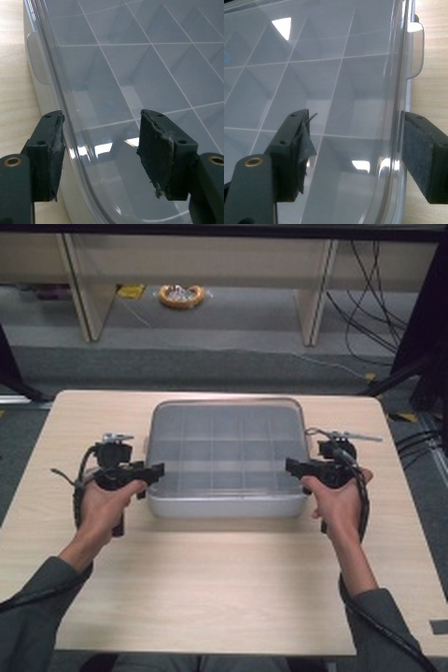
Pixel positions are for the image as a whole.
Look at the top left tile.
Q: I need to know which is nearer the camera, the point at [13, 53] or the point at [52, 168].
A: point at [52, 168]
Q: Please compare the point at [9, 92] and the point at [173, 174] and say which is nearer to the camera.
A: point at [173, 174]
Q: What's the distance to the point at [31, 107] from the camera position in millimeters? Just the number.
A: 194
Q: From the camera, how far is the point at [17, 45] in millimeters? Just the number.
A: 227
